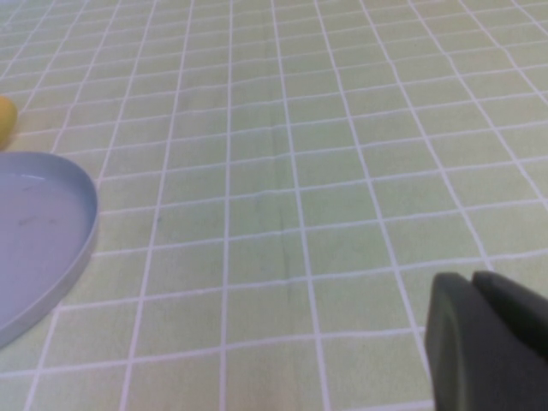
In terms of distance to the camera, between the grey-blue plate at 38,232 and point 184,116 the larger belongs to point 184,116.
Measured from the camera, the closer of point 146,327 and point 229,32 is point 146,327.
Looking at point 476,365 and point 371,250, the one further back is point 371,250.
